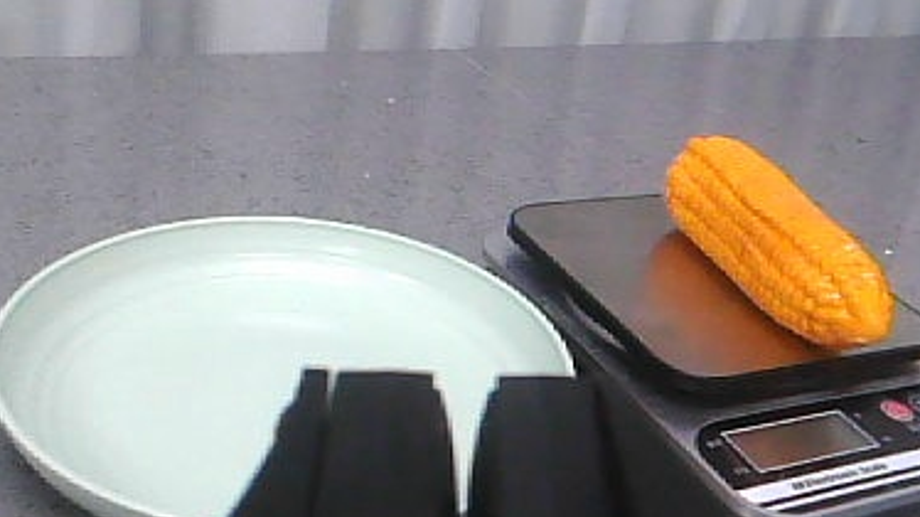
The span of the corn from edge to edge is 4.5 cm.
